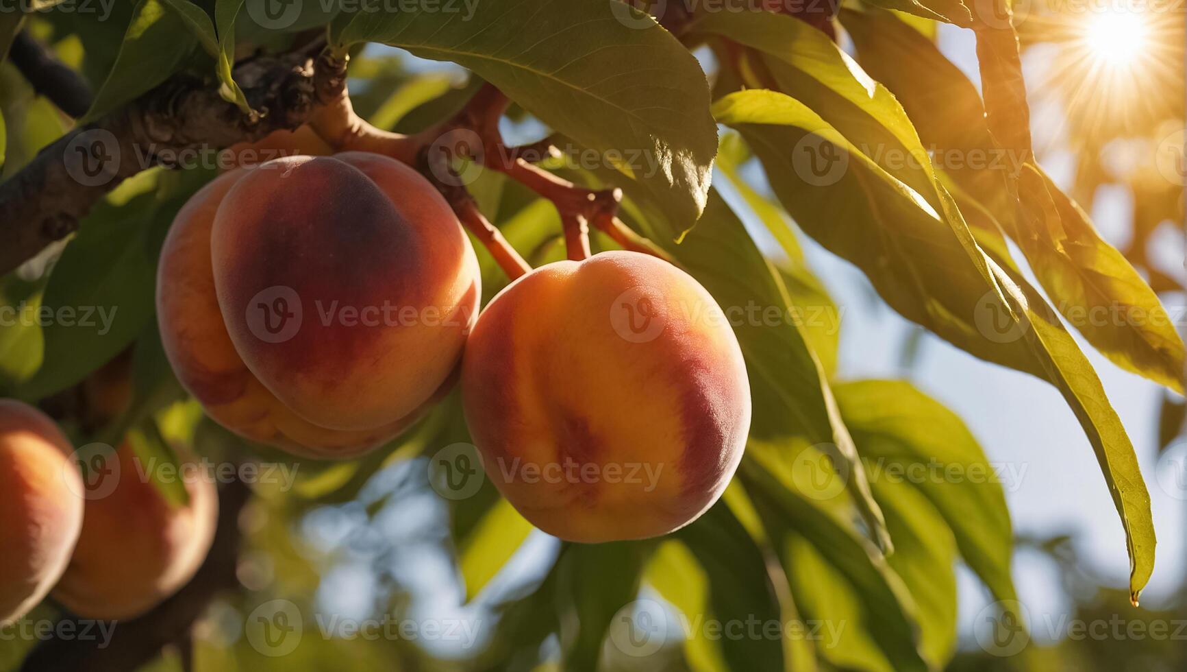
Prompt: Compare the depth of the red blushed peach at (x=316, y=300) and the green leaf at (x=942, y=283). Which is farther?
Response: green leaf

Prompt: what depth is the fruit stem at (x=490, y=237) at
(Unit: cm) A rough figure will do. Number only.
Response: 33

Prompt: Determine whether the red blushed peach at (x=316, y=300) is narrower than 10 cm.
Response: Yes

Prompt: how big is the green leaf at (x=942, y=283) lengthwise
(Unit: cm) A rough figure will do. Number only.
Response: 15

